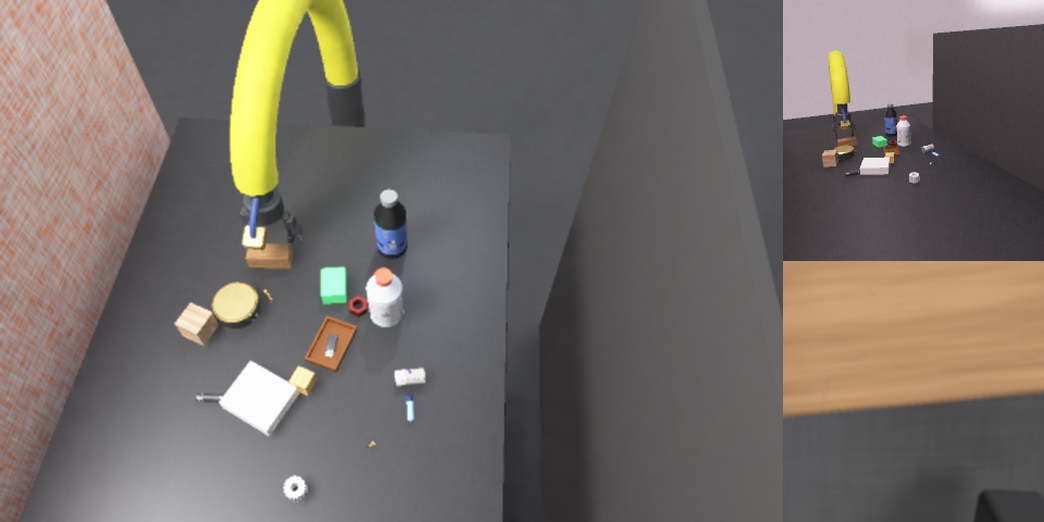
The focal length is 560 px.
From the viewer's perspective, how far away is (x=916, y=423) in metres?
0.110

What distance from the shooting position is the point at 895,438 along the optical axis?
11.0 cm

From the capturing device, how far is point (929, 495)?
11.7 cm

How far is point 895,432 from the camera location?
0.360ft
